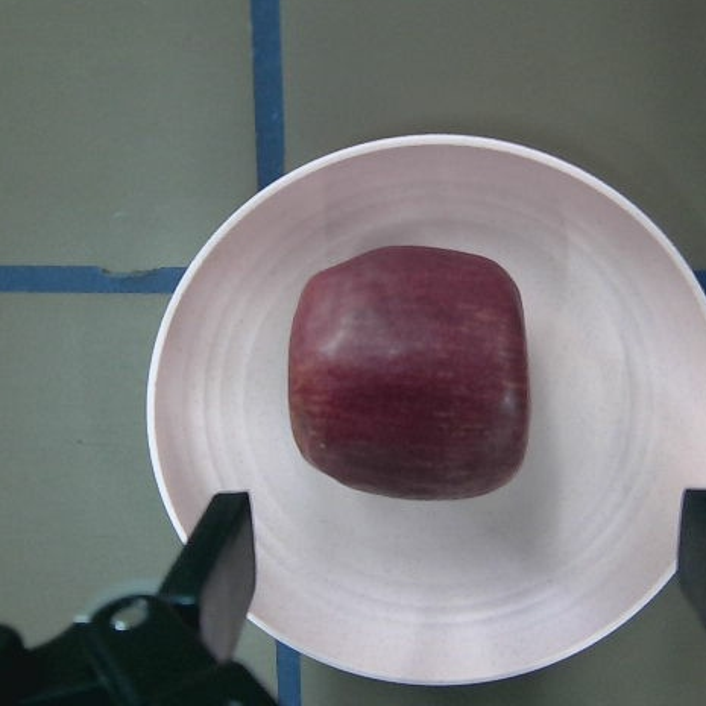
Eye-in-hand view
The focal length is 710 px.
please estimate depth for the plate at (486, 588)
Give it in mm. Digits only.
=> 276
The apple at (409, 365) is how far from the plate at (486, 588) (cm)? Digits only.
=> 13.6
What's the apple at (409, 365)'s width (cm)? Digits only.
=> 6.3
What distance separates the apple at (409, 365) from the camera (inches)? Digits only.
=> 7.1
